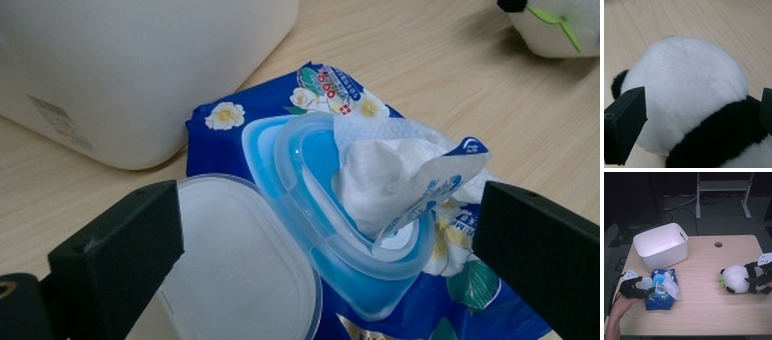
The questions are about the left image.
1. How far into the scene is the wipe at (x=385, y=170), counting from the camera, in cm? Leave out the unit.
16.4
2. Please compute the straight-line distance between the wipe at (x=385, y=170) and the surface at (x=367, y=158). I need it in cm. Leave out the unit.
1.2
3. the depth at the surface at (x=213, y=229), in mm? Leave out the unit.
137
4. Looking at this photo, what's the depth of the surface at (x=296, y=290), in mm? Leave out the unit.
127
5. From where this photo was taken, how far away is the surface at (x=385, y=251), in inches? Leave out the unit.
5.7
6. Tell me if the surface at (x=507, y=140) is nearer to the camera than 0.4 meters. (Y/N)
Y
